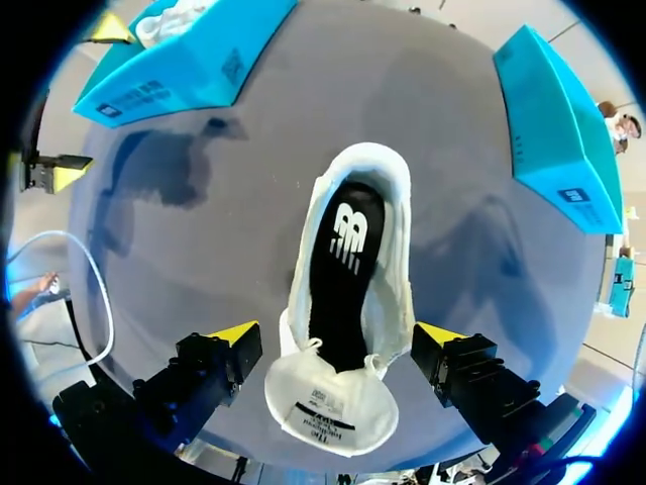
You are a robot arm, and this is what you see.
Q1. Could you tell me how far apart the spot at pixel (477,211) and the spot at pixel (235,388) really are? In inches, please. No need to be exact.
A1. 12 inches

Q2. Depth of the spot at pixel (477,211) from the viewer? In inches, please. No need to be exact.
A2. 9 inches

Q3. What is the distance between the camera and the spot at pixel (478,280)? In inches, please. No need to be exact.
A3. 9 inches

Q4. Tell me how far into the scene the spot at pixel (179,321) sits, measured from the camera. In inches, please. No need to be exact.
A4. 9 inches

